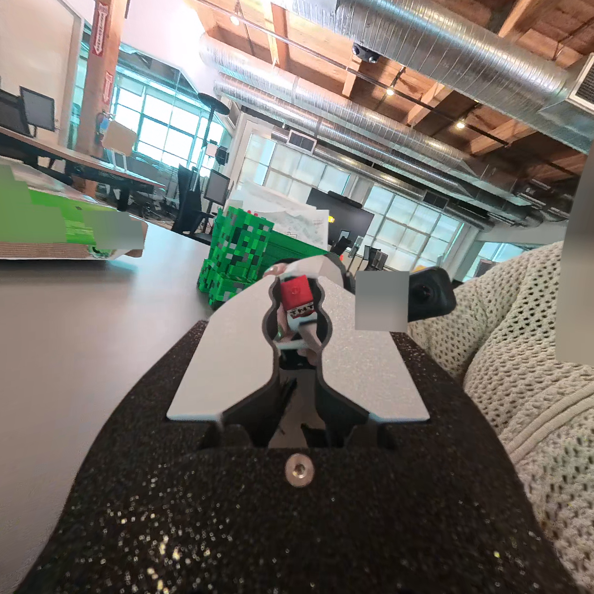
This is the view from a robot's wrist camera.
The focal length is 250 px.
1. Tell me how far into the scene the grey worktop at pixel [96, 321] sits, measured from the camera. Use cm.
approx. 23.9 cm
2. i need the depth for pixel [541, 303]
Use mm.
approx. 253 mm
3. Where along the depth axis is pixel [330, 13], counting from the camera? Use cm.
approx. 213.2 cm
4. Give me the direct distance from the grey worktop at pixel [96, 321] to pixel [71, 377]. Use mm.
approx. 81 mm
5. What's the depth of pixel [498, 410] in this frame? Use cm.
approx. 22.2 cm
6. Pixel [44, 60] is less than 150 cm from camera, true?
no
